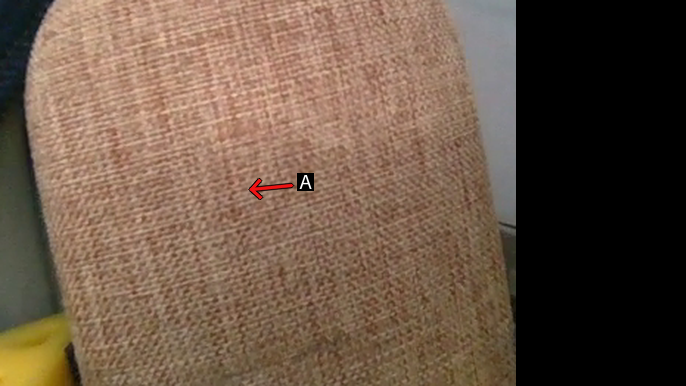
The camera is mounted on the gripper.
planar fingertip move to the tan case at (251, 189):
left by 0.9 cm / up by 3.4 cm
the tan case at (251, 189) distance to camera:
7.3 cm
